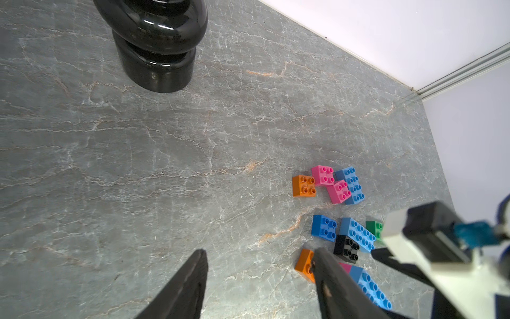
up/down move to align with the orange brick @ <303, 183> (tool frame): down 8.2 cm
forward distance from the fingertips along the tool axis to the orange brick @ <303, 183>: 18.4 cm
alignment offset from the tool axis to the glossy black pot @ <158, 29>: left 9.6 cm and up 11.3 cm
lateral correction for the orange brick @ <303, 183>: right 7.7 cm
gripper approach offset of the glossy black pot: 14.5 cm
